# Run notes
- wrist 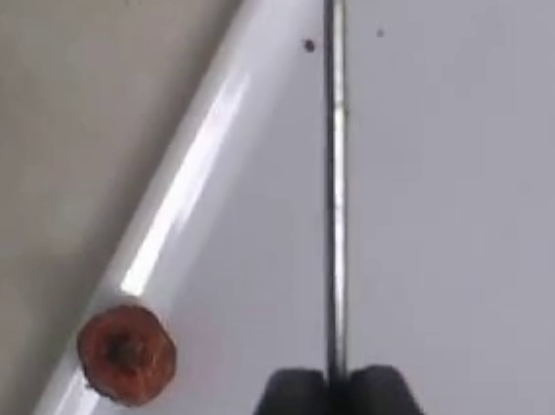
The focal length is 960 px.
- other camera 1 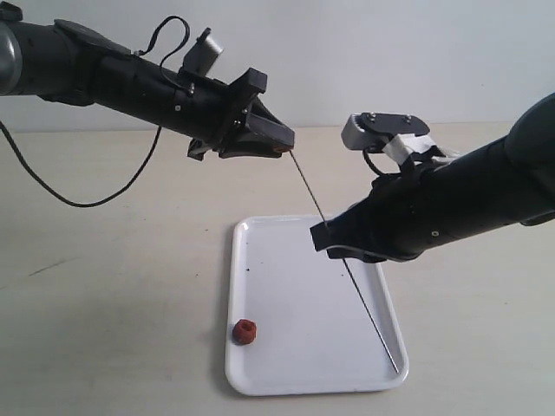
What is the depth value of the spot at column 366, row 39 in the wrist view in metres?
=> 0.264m
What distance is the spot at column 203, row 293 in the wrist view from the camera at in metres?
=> 0.268m
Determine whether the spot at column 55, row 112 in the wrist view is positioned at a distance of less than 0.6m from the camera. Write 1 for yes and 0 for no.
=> 1
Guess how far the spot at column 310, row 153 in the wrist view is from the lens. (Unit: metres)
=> 0.263m
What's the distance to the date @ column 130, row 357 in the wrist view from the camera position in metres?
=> 0.255m
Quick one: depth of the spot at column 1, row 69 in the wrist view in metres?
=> 0.314m
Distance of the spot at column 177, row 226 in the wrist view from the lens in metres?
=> 0.272m
